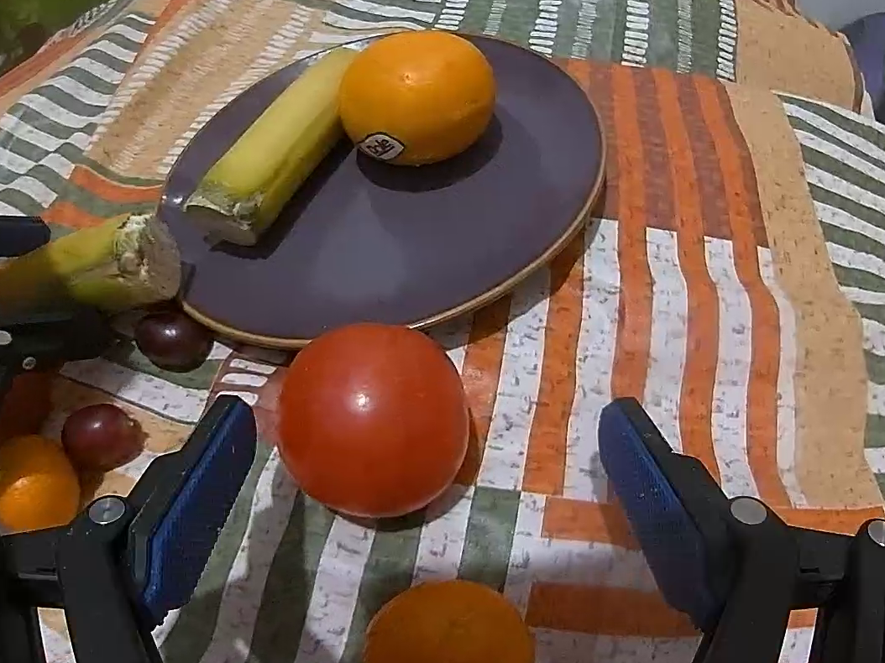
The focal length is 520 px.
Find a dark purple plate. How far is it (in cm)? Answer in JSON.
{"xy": [376, 242], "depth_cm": 18.8}
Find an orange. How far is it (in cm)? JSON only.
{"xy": [418, 94], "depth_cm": 17.7}
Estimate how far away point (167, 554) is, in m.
0.065
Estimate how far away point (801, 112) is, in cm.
21.9
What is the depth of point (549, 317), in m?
0.162
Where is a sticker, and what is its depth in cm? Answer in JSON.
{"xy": [380, 147], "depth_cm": 18.7}
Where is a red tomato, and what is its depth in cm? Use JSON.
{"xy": [371, 397], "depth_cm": 10.4}
